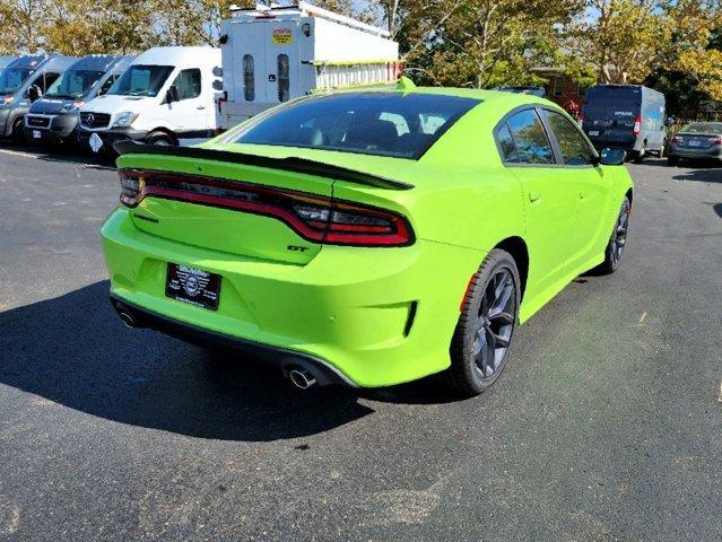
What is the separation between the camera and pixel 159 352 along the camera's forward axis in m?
3.91

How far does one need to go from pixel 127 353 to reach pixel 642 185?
1216cm

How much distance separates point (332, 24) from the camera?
12172mm

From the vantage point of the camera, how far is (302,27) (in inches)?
458

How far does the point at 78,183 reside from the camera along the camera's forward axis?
36.0 feet

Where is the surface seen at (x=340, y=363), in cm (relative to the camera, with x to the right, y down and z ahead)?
(-8, 38, 272)

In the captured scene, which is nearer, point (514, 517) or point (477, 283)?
point (514, 517)

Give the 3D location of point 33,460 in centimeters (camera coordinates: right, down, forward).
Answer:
(-138, 80, 280)

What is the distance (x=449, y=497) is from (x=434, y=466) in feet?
0.72

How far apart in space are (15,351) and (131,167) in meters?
1.47

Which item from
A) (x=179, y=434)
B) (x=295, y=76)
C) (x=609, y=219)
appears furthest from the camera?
(x=295, y=76)

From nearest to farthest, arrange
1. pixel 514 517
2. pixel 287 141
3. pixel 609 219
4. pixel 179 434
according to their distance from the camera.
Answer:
pixel 514 517
pixel 179 434
pixel 287 141
pixel 609 219

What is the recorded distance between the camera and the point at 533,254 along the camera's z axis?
379cm

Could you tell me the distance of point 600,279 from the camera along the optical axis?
5.78 metres

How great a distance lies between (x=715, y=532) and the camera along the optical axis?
97.2 inches

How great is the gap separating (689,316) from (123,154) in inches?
157

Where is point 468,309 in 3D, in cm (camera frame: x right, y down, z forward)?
(50, 18, 311)

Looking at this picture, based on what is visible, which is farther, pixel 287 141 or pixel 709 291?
pixel 709 291

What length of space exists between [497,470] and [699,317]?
2780 mm

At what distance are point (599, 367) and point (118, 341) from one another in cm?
289

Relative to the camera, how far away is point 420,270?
273 centimetres

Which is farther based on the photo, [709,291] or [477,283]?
[709,291]

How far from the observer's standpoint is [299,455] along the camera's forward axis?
289 cm
